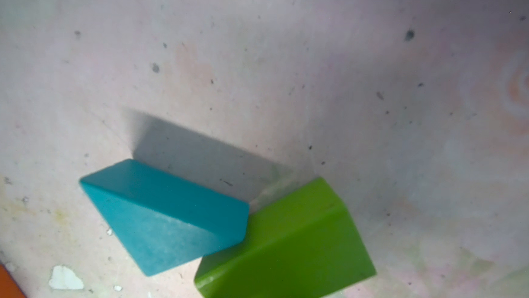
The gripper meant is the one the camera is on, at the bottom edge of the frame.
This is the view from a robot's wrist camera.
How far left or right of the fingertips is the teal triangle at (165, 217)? 1.1 in to the left, approximately.
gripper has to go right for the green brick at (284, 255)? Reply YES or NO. YES
